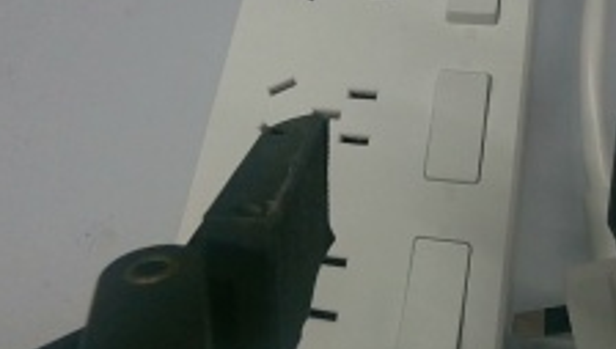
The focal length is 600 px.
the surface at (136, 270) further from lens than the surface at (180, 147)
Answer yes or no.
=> no
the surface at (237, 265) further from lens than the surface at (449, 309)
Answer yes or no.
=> no
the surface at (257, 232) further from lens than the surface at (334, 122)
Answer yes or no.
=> no
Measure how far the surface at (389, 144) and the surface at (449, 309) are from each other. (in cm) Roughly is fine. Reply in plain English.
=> The segment joining the surface at (389, 144) and the surface at (449, 309) has a length of 4 cm.
